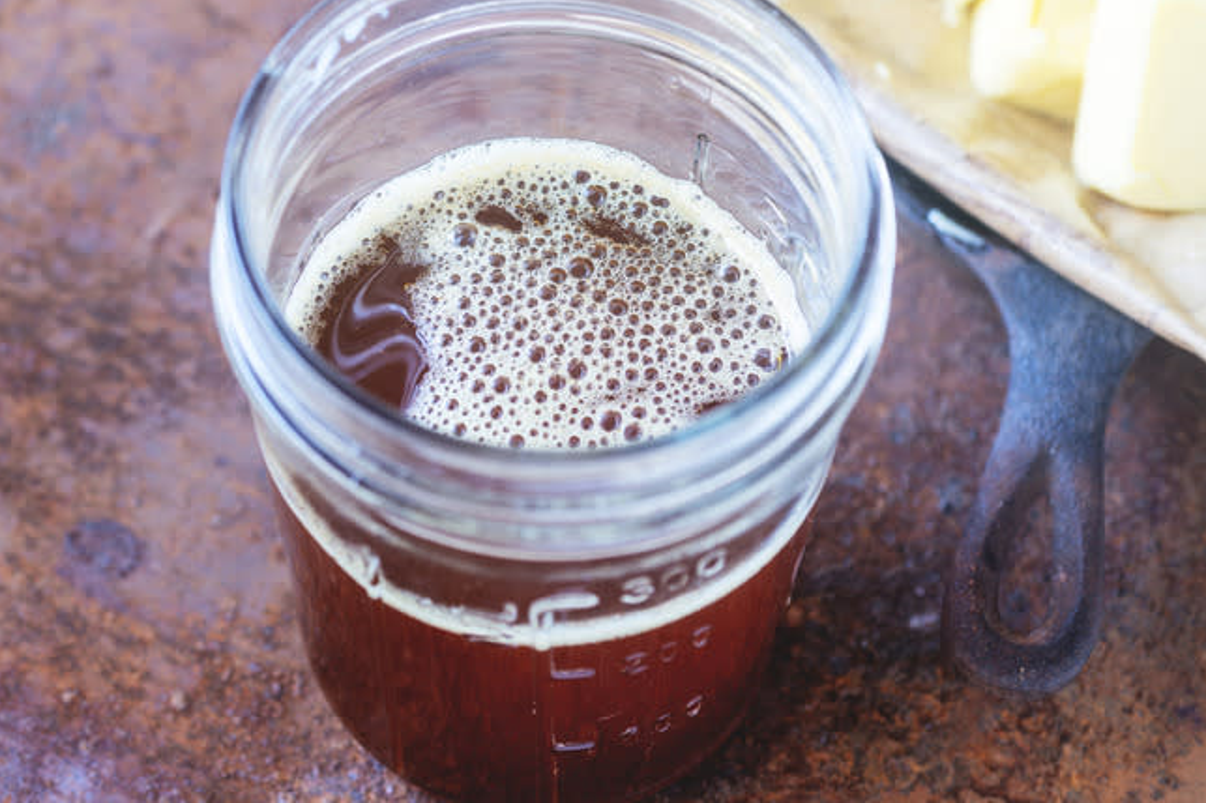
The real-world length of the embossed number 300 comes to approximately 0.015 m.
